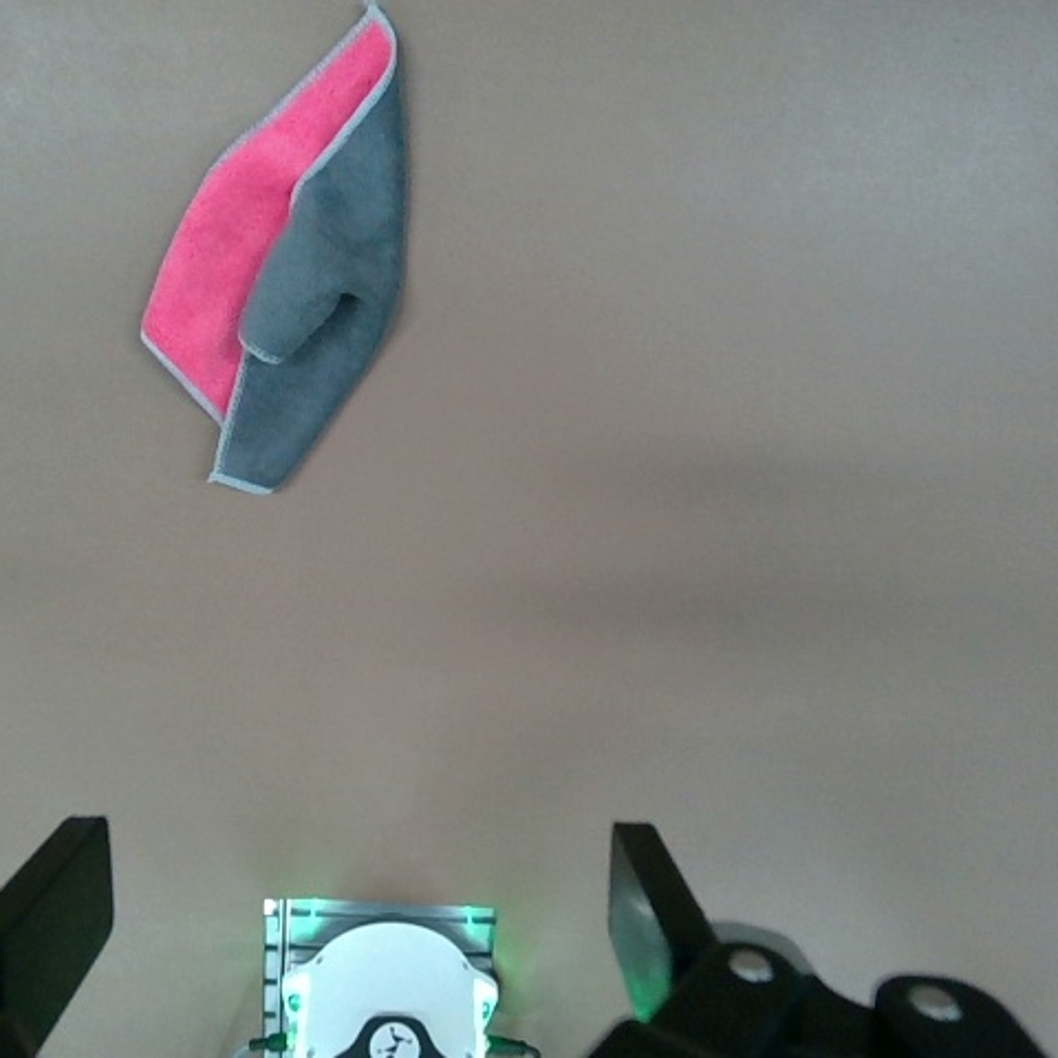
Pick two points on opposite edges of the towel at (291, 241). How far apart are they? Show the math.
Physical size ≈ 13.8 cm
Endpoints: (201, 190), (396, 301)
Size in pixels = √((396 - 201)² + (301 - 190)²) = 224 px
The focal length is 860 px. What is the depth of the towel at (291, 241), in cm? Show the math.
Depth = focal length · physical size / size in pixels = 860 · 13.8 / 224 = 53.0 cm
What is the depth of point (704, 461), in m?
0.596
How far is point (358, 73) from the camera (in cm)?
50.9
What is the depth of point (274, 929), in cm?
72.3
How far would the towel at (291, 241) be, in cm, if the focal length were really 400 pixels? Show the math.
Depth = focal length · physical size / size in pixels = 400 · 13.8 / 224 = 24.6 cm
